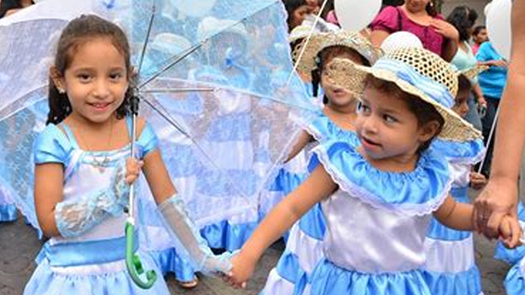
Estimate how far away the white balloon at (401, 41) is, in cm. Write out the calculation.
Opposite edges: (380, 47), (420, 41)
Real size ~ 23.9 cm
Size in the image = sqrt((420 - 380)**2 + (47 - 41)**2) = 40 px
Focal length ~ 580 px
Depth = focal length * real size / size in the image = 580 * 23.9 / 40 = 346.6 cm
